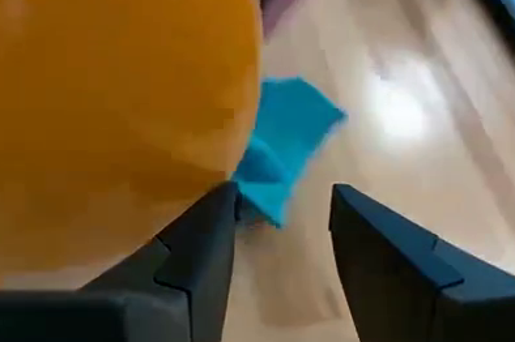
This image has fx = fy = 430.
Q: Moving the orange bottle at (52, 21) which way, left or right, would make it less off-centre in the picture?
1: left
2: right
A: 2
Q: Splitting the image down the middle, would the right piece hold more or less of the orange bottle at (52, 21) than the left piece?
1: more
2: less
A: 2
